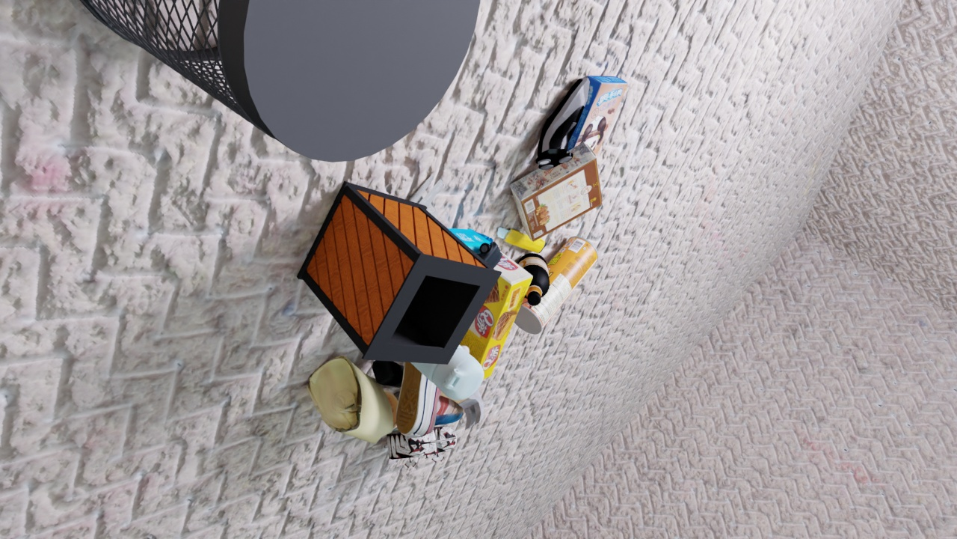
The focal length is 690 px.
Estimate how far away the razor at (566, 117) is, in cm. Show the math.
Edges: (577, 79), (551, 167)
Physical span across the view ~ 14.4 cm
Apparent span = sqrt((577 - 551)**2 + (167 - 79)**2) = 92 px
Depth = focal length * physical span / apparent span = 690 * 14.4 / 92 = 108.0 cm
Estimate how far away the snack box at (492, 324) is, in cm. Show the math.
Edges: (530, 273), (484, 377)
Physical span across the view ~ 19.7 cm
Apparent span = sqrt((530 - 484)**2 + (377 - 273)**2) = 114 px
Depth = focal length * physical span / apparent span = 690 * 19.7 / 114 = 119.2 cm
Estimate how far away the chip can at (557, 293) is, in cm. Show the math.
Edges: (588, 241), (521, 329)
Physical span across the view ~ 21.8 cm
Apparent span = sqrt((588 - 521)**2 + (329 - 241)**2) = 111 px
Depth = focal length * physical span / apparent span = 690 * 21.8 / 111 = 135.5 cm
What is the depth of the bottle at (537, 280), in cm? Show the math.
Edges: (527, 253), (539, 303)
Physical span across the view ~ 9.1 cm
Apparent span = sqrt((539 - 527)**2 + (303 - 253)**2) = 51 px
Depth = focal length * physical span / apparent span = 690 * 9.1 / 51 = 123.1 cm
